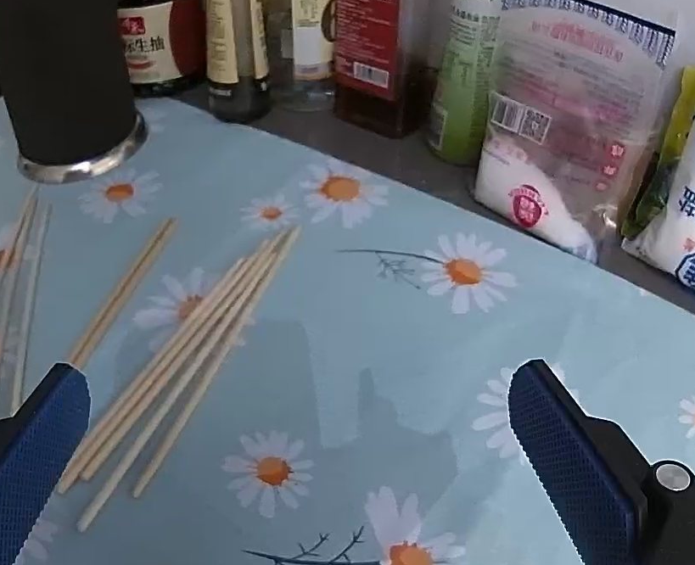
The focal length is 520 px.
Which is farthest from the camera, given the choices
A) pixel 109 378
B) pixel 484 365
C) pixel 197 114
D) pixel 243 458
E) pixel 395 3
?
pixel 197 114

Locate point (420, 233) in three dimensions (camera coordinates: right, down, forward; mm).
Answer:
(47, -31, 334)

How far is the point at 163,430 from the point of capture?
9.16 inches

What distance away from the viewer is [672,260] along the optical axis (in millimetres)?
298

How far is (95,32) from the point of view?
30.6 centimetres

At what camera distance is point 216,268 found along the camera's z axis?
0.305 meters

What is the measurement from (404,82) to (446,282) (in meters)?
0.166

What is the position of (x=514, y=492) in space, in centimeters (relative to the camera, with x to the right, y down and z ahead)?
(7.8, 9.8, 22.0)

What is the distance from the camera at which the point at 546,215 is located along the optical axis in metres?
0.318

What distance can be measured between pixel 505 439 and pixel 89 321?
0.231m

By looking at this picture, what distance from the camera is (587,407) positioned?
0.251 meters

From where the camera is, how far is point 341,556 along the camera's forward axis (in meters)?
0.199

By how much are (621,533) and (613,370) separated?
0.225 meters

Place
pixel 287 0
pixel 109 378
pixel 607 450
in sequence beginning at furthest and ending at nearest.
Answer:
pixel 287 0 → pixel 109 378 → pixel 607 450

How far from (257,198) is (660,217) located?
0.904 ft

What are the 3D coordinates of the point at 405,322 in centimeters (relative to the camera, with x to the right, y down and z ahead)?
(3.2, 2.2, 28.6)

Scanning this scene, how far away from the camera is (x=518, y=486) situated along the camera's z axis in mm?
223

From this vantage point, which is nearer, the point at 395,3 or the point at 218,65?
the point at 395,3

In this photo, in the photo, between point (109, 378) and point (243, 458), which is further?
point (109, 378)

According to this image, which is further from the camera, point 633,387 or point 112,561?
point 633,387

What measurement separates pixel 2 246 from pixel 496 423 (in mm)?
329

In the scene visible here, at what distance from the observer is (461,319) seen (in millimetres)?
288

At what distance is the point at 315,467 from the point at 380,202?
0.190m
